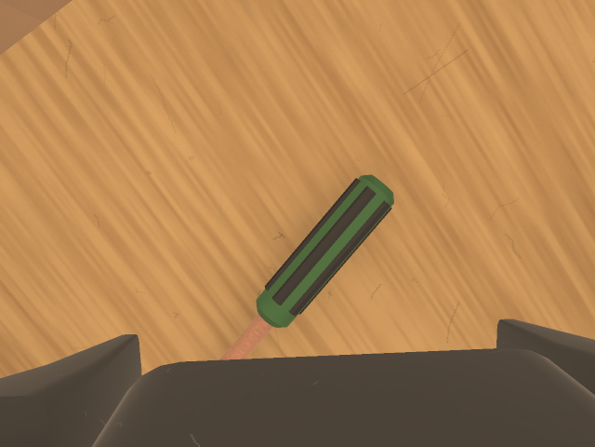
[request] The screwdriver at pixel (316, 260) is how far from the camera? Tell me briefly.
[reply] 18.4 cm or so.
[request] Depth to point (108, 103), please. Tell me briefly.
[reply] Looks like 19.1 cm.
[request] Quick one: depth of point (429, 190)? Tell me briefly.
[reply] Close to 19.9 cm.
